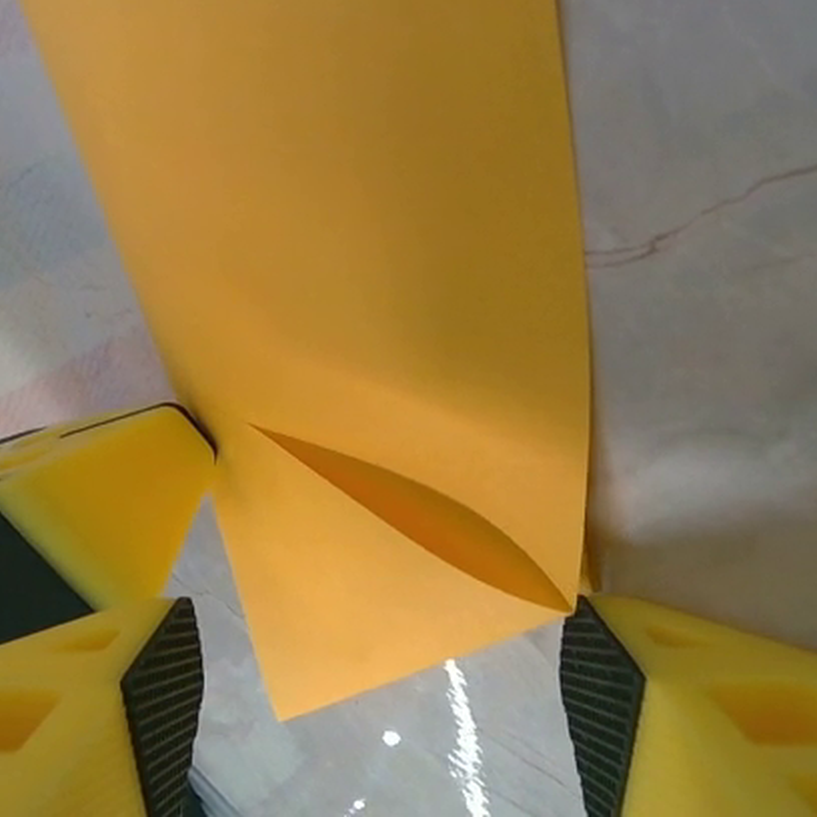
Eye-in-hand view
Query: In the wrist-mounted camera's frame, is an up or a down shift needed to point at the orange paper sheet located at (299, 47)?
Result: Up.
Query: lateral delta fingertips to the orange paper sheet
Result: Left by 0.9 centimeters.
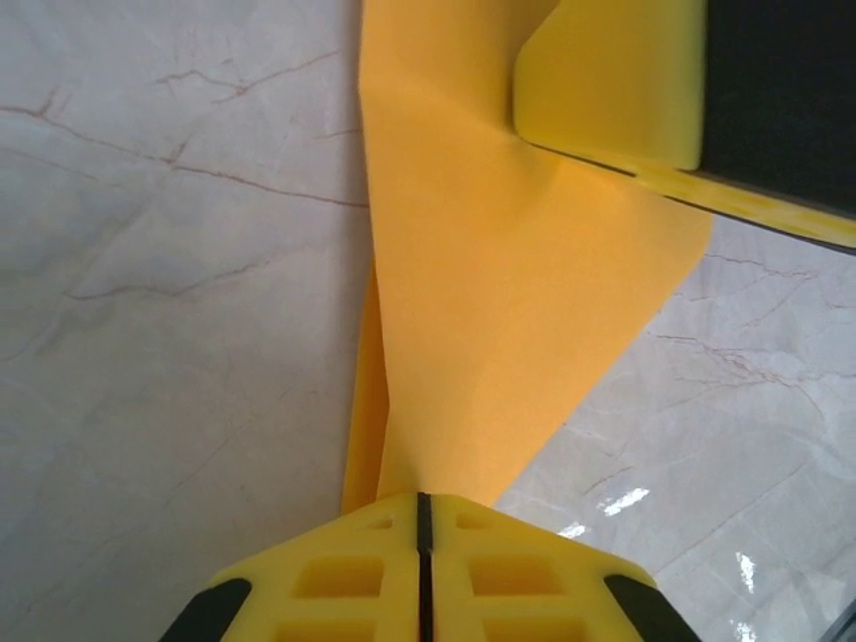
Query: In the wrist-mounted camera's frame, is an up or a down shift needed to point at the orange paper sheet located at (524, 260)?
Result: Up.
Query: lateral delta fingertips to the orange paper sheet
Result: Right by 2.0 centimeters.
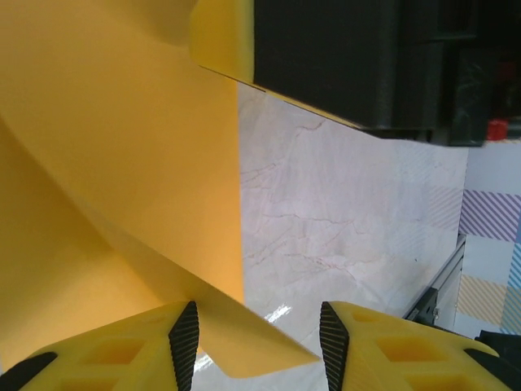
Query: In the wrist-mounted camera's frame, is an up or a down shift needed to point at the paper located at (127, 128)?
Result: Up.
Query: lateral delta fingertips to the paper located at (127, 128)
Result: Left by 4.5 centimeters.
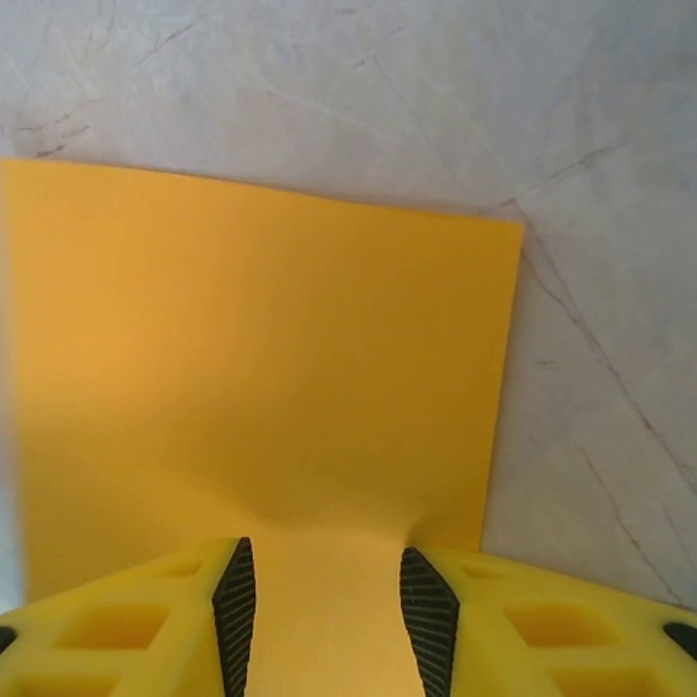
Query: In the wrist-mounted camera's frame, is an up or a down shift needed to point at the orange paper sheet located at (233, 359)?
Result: Up.
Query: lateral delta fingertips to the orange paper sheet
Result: Left by 1.7 centimeters.
